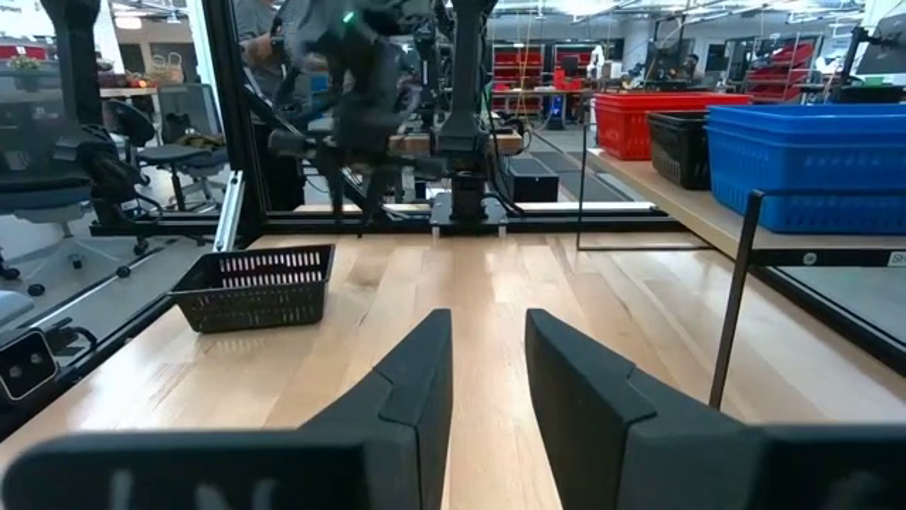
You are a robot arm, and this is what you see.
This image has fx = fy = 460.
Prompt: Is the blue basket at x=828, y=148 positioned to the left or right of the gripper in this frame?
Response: right

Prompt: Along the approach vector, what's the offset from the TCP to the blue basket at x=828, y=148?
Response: about 0.178 m

